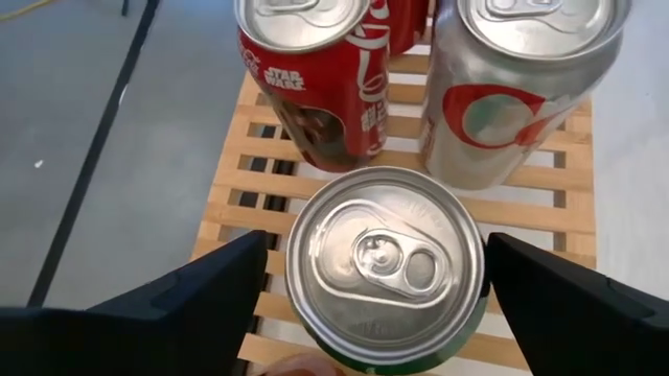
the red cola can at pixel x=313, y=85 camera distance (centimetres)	13
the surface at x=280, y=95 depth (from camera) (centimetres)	14
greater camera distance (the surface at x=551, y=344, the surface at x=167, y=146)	surface at x=167, y=146
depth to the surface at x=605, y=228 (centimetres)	36
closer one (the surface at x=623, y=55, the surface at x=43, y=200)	surface at x=623, y=55
